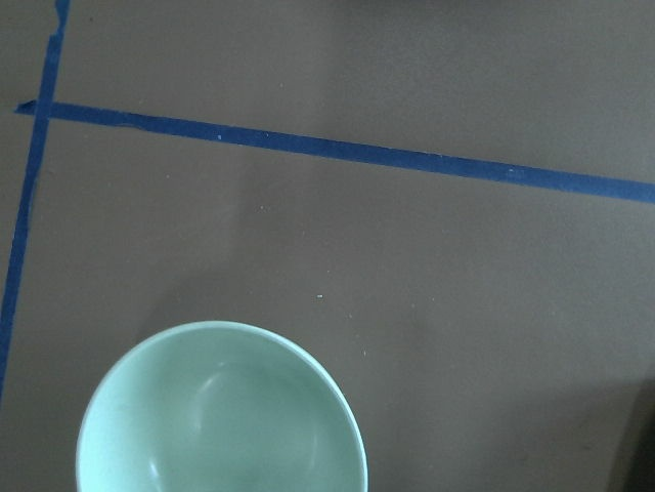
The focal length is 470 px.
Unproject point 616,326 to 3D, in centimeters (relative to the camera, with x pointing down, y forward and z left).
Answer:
(4.3, 25.0, -15.3)

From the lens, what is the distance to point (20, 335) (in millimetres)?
286

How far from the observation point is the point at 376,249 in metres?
0.265

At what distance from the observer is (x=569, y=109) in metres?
0.256

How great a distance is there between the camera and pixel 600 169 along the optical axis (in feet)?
0.831

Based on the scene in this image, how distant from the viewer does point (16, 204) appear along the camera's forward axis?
0.946 ft

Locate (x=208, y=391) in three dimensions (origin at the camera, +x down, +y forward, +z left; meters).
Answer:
(0.080, 0.259, 0.066)

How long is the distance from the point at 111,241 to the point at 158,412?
10.3cm

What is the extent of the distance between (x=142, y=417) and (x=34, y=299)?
10.6cm

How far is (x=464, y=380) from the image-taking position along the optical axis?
258 mm

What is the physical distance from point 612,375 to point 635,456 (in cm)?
4.4

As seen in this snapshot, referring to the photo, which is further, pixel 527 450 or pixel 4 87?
pixel 4 87

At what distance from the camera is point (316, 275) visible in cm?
26.8

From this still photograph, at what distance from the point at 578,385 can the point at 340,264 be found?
5.61 inches

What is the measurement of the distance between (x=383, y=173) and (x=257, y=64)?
0.320 feet

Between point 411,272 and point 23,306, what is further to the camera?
point 23,306

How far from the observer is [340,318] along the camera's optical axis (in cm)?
26.6

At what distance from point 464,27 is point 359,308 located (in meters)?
0.167

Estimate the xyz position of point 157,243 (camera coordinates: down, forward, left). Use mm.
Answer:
(-1, 278, 101)

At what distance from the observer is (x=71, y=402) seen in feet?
0.924

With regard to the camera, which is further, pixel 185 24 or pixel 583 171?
pixel 185 24
